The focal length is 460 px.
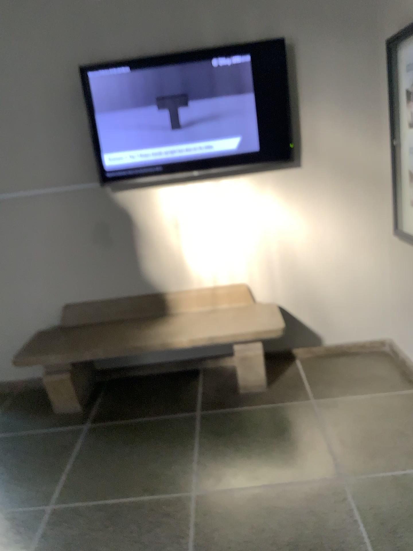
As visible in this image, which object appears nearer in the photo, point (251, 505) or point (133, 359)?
point (251, 505)

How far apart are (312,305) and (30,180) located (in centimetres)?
213

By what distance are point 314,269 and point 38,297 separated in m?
1.97

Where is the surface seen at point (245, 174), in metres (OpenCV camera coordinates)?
(0.25, -0.66, 3.07)

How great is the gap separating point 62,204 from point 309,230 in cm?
170

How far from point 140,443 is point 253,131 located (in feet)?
6.55

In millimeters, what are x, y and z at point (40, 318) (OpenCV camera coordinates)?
(-1210, 324, 3371)

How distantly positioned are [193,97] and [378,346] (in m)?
2.13

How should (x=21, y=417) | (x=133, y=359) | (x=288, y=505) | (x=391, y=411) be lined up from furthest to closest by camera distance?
1. (x=21, y=417)
2. (x=133, y=359)
3. (x=391, y=411)
4. (x=288, y=505)

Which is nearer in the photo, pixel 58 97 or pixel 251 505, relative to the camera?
pixel 251 505

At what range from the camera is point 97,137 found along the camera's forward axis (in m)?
3.00

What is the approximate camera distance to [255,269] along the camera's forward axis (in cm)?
326

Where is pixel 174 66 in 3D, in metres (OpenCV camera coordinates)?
(-0.20, -1.26, 2.83)

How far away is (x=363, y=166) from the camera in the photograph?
120 inches

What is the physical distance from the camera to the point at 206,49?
2879 millimetres

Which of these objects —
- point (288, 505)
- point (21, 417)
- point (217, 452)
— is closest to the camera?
point (288, 505)

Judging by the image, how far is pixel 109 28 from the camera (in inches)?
113

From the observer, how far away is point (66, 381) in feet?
10.6

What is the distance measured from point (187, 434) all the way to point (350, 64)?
2441 mm

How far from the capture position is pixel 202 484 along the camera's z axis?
2209 millimetres

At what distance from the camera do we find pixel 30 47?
290 cm

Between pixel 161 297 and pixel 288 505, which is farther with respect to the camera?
pixel 161 297

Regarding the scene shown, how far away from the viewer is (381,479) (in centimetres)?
209
